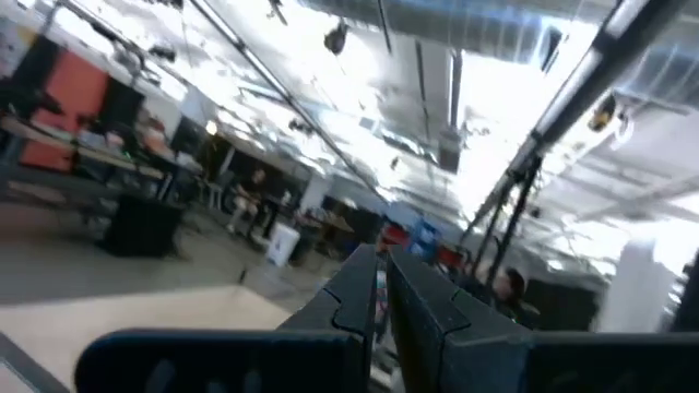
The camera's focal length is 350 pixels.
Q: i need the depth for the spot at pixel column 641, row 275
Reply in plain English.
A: The range from the camera to the spot at pixel column 641, row 275 is 3.7 m.
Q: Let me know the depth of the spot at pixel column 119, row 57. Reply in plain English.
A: From the lens, the spot at pixel column 119, row 57 is about 4.4 m away.
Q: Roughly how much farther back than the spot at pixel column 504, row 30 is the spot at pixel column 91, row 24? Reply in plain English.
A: The extra depth of the spot at pixel column 91, row 24 over the spot at pixel column 504, row 30 is 1.8 m.
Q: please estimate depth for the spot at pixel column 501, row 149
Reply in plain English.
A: The spot at pixel column 501, row 149 has a depth from the camera of 4.3 m.
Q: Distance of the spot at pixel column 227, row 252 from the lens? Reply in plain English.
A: The spot at pixel column 227, row 252 lies at roughly 5.1 m from the camera.
